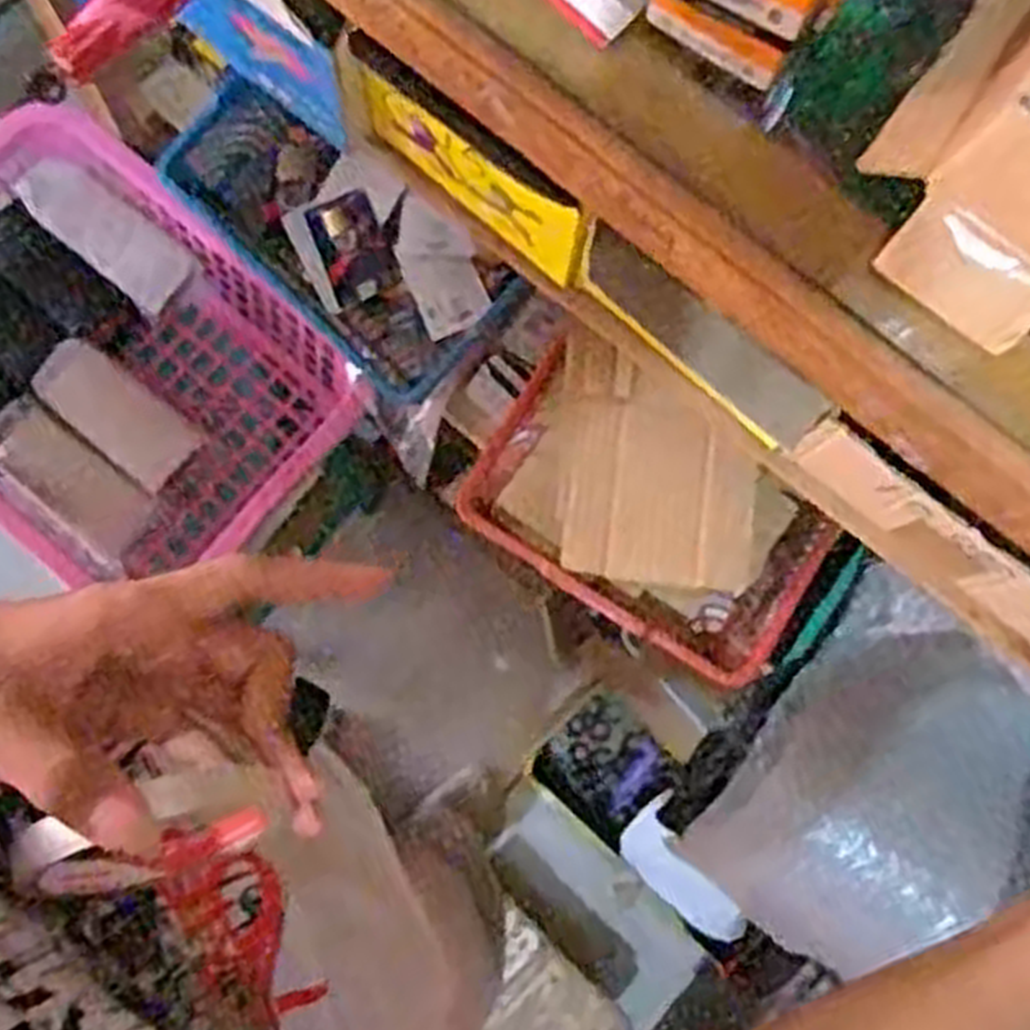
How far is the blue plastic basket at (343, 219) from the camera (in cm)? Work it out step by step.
Edge pixels: (192, 127), (468, 360)
Physical size ~ 29.2 cm
Size in the image = sqrt((468 - 192)**2 + (360 - 127)**2) = 361 px
Focal length ~ 1180 px
Depth = focal length * physical size / size in the image = 1180 * 29.2 / 361 = 95.4 cm
